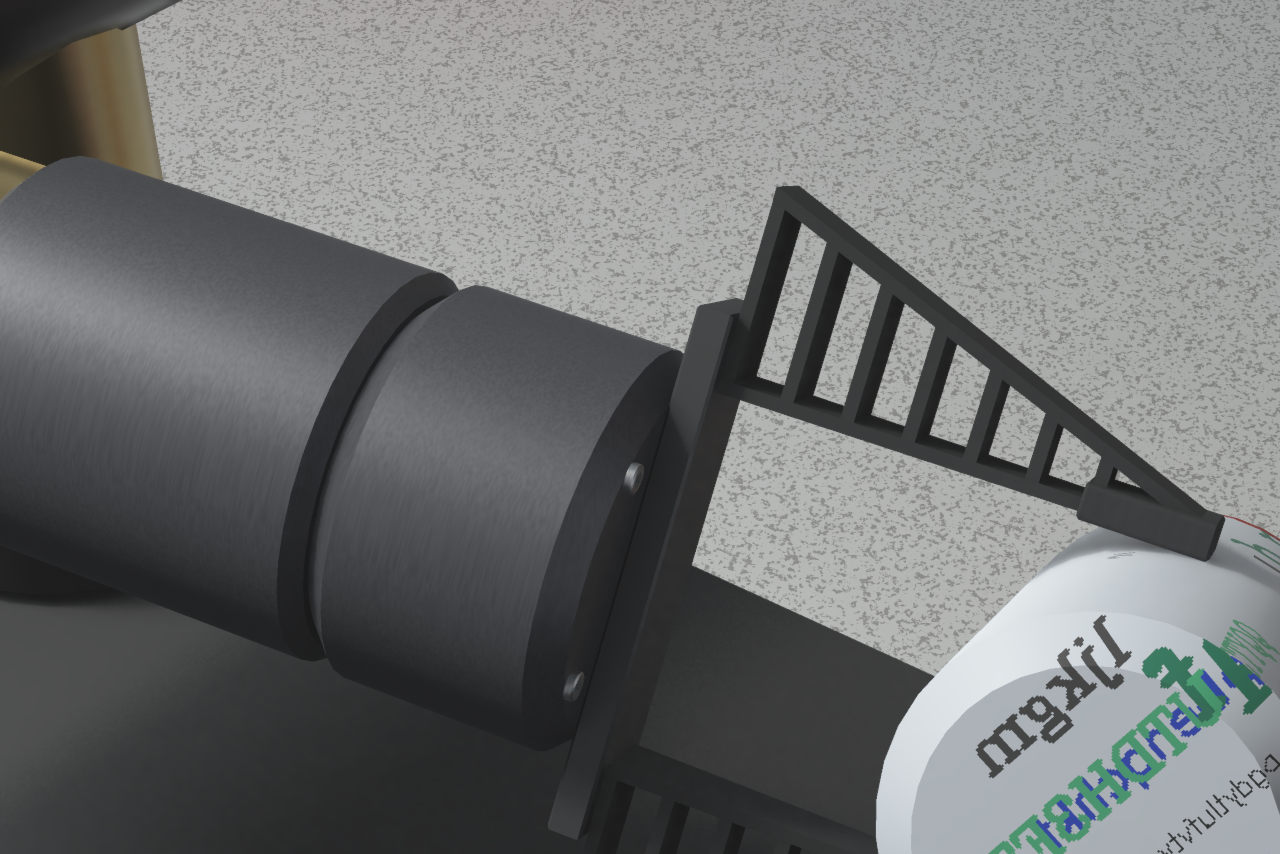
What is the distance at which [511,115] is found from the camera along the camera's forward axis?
1.908 m

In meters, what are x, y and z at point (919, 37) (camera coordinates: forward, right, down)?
(1.975, 0.212, -0.295)

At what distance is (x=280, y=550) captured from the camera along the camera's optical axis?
1.321 ft

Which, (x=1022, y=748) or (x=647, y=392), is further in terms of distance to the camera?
(x=647, y=392)

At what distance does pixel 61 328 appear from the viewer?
1.348ft

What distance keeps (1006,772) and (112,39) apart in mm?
292

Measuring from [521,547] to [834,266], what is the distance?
0.064m

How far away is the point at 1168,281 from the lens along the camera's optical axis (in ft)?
5.729

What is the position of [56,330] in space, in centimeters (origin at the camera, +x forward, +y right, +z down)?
(41.1, -9.2, -1.5)

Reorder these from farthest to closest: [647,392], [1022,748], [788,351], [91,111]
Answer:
1. [788,351]
2. [91,111]
3. [647,392]
4. [1022,748]

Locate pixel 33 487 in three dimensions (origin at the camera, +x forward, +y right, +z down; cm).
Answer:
(41.7, -9.7, 1.0)

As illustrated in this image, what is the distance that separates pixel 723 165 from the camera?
6.089ft

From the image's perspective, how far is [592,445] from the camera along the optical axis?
1.285ft

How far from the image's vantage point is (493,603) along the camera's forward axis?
0.391 m

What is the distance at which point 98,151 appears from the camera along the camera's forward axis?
55.7cm

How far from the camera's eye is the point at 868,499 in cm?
159.2

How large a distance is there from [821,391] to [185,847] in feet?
3.757

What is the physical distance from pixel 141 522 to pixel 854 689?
0.214 m

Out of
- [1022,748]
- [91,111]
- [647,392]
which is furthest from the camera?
[91,111]

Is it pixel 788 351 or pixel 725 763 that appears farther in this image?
pixel 788 351

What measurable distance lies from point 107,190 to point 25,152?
0.415 ft

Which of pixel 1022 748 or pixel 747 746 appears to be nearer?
pixel 1022 748

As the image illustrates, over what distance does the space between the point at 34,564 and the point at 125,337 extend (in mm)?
200
